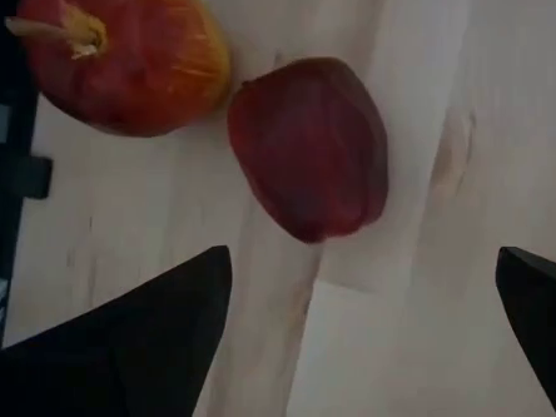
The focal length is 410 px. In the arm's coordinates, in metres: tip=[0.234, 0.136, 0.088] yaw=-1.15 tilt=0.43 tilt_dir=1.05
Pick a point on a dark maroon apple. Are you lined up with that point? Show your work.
Dark maroon apple: pixel (308, 139)
Spot straight below the gripper: (402, 230)
Offset right in the image ≈ -0.028 m
Offset up in the image ≈ 0.039 m
Image right, in the arm's axes = (cos(yaw), sin(yaw)) = (cos(-1.15), sin(-1.15)) = (0.408, -0.913)
Image up, in the arm's axes = (-sin(yaw), cos(yaw)) = (0.913, 0.408)
Move = offset right × image right + offset up × image up = -0.028 × (0.408, -0.913) + 0.039 × (0.913, 0.408) = (0.024, 0.041) m
New position = tip + move = (0.234, 0.136) + (0.024, 0.041) = (0.258, 0.177) m
Distance to move = √(0.024² + 0.041²) = 0.048 m
Lined up (within 0.02 m)? 0.048 ≥ 0.02, so no
